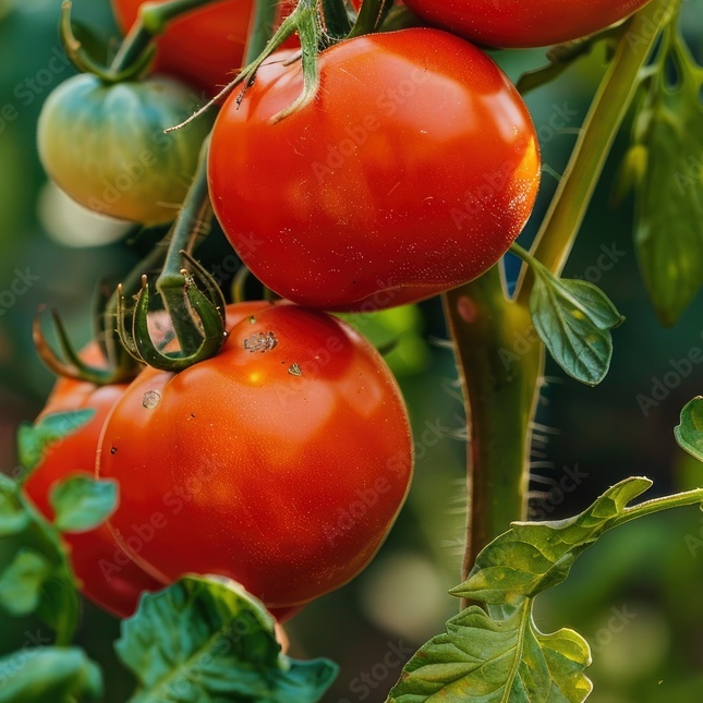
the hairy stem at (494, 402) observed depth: 41.9 cm.
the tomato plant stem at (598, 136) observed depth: 43.4 cm.
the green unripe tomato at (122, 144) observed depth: 43.4 cm.
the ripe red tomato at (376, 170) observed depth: 36.7 cm.
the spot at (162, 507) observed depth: 39.2 cm.
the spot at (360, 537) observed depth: 39.2 cm.
